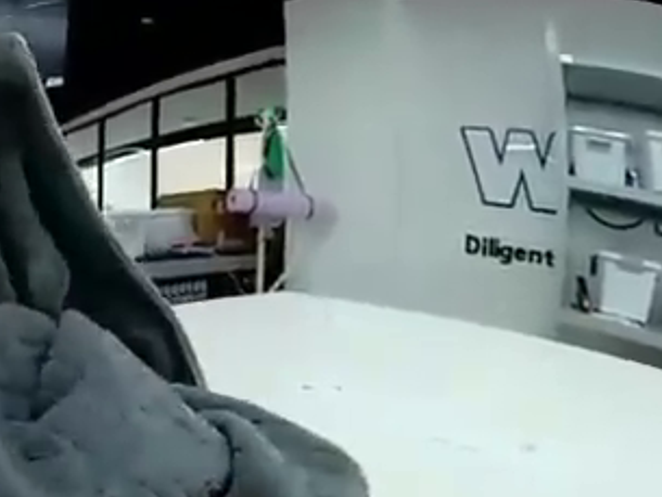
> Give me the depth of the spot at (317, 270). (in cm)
283.8 cm
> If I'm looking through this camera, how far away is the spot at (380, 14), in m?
2.724 m
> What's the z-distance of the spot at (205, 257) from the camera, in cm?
244.4 cm
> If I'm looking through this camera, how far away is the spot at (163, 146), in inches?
170.4 in
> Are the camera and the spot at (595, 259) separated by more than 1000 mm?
Yes
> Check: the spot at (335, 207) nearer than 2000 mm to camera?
No
